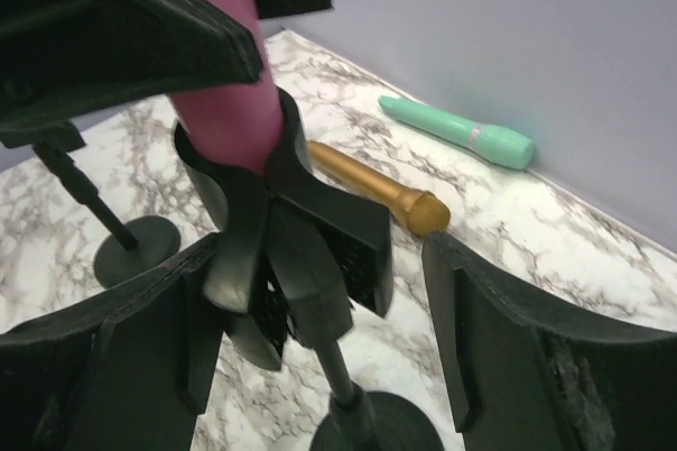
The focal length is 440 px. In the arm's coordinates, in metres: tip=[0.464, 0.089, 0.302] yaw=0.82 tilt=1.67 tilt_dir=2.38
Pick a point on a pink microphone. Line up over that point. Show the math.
Pink microphone: at (230, 122)
Spot straight below the gripper: (329, 242)
Offset right in the image ≈ -0.021 m
Offset up in the image ≈ 0.012 m
Image right, in the arm's axes = (cos(yaw), sin(yaw)) = (cos(0.82), sin(0.82)) = (0.682, 0.731)
Image up, in the arm's axes = (-sin(yaw), cos(yaw)) = (-0.731, 0.682)
Move = offset right × image right + offset up × image up = -0.021 × (0.682, 0.731) + 0.012 × (-0.731, 0.682) = (-0.023, -0.007) m
New position = tip + move = (0.464, 0.089) + (-0.023, -0.007) = (0.441, 0.082) m
Distance to move = √((-0.023)² + (-0.007)²) = 0.024 m
Already lined up (within 0.02 m)? 0.024 ≥ 0.02, so no
